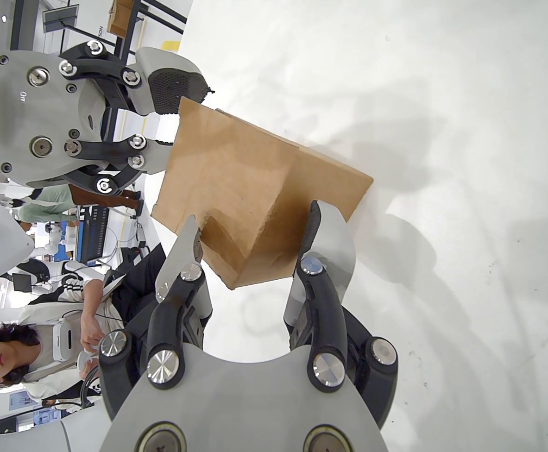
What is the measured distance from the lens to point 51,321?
81.1cm

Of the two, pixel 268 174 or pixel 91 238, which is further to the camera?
pixel 91 238

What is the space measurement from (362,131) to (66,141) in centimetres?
17.7

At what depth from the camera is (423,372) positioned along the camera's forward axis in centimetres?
12.6

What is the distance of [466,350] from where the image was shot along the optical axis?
0.371ft

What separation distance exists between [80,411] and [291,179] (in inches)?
17.65

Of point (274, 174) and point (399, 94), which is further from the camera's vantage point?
point (399, 94)

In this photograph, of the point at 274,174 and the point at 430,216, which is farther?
the point at 430,216

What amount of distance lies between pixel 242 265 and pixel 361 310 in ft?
0.29

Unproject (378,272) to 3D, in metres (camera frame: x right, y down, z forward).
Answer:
(0.064, 0.029, 0.144)

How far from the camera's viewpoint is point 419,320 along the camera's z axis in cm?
12.8

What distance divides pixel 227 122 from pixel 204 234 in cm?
6.3

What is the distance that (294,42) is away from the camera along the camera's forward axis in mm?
191

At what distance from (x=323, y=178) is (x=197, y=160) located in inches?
2.78

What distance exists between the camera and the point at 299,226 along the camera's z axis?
119 millimetres

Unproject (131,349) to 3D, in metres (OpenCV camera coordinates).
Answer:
(-0.044, 0.038, 0.065)

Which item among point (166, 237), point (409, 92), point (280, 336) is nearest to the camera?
point (409, 92)

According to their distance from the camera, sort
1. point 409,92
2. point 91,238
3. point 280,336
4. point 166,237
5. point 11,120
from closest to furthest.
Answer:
point 11,120 < point 409,92 < point 280,336 < point 166,237 < point 91,238

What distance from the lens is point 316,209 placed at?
100mm

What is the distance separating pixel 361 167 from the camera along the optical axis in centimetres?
15.2

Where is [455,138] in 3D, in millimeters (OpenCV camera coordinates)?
(95, -46, 116)

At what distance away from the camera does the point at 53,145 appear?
0.336 feet

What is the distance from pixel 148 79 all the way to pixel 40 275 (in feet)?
10.01
